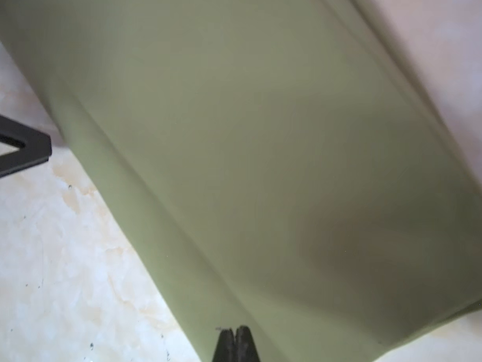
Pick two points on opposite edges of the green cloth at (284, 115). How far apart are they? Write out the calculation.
Physical size ≈ 20.5 cm
Opposite edges: (117, 221), (387, 50)
Size in pixels = sqrt((387 - 117)^2 + (221 - 50)^2) = 320 px
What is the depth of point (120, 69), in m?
0.200
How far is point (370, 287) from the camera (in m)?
0.140
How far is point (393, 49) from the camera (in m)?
0.140
